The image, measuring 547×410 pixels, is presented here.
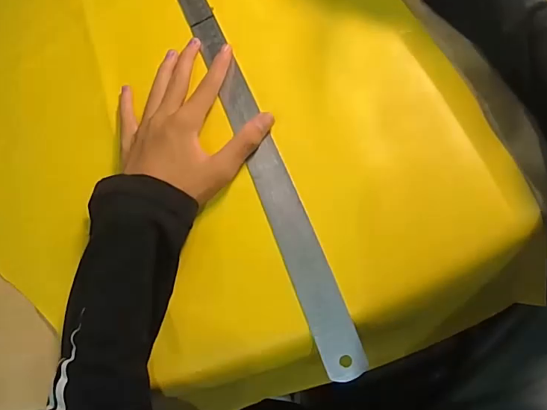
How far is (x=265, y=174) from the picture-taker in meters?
0.349

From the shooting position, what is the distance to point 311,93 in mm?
358

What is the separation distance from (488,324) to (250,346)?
397 millimetres

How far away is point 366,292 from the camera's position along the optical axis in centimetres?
30.7

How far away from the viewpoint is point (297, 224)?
1.094ft

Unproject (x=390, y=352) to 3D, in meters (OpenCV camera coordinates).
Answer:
(0.104, 0.130, 0.378)

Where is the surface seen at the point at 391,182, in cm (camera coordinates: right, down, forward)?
(8.4, -1.5, 31.8)

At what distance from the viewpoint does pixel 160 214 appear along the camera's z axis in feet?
1.053

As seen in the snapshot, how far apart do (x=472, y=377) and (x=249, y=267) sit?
35.6cm

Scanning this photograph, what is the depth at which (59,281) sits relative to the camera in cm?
37.2

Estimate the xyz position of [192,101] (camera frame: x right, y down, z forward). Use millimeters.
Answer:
(-65, -84, 360)

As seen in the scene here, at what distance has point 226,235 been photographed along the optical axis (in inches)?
13.61

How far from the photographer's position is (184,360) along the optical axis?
0.330 m

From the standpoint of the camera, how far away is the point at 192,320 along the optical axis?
13.24 inches
